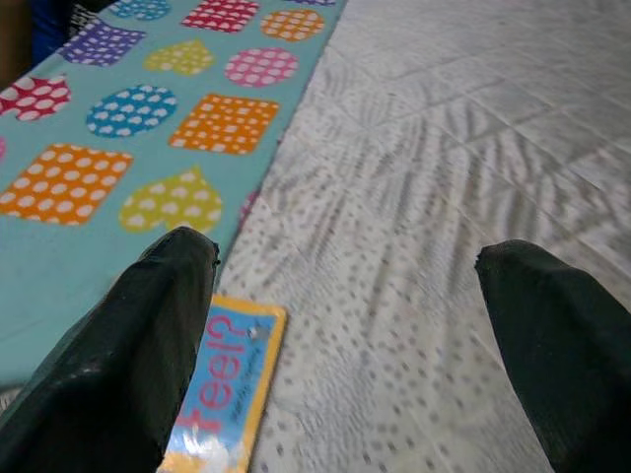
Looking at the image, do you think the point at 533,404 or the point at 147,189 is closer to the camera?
the point at 533,404

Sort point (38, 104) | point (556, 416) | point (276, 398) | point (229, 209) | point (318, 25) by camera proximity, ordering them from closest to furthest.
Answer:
point (556, 416) < point (276, 398) < point (229, 209) < point (38, 104) < point (318, 25)

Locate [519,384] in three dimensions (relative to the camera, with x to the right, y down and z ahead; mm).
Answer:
(44, 32, 86)

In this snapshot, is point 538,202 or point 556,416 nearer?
point 556,416

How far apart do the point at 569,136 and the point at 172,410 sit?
26.24 inches

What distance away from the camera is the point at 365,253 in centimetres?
45.4

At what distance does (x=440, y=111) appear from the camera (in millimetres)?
619

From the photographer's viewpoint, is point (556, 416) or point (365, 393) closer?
point (556, 416)

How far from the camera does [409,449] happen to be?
330mm

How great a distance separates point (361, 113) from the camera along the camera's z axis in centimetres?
62.0

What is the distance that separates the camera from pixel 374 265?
44.3cm

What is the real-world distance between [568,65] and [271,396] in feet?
2.440

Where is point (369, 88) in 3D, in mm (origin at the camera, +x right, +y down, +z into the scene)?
(90, -244, 665)

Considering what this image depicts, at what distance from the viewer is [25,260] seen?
0.447 meters

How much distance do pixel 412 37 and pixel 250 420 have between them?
734 millimetres

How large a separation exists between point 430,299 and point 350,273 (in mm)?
87

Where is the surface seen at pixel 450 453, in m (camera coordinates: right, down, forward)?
(0.111, 0.180, 0.328)

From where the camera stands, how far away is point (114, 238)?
0.466 meters

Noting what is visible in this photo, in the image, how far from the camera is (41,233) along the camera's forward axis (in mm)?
472

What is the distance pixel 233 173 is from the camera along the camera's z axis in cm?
53.5

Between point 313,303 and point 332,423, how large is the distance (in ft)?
0.387

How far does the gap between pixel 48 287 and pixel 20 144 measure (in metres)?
0.283

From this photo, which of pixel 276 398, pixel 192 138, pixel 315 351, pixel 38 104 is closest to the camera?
pixel 276 398
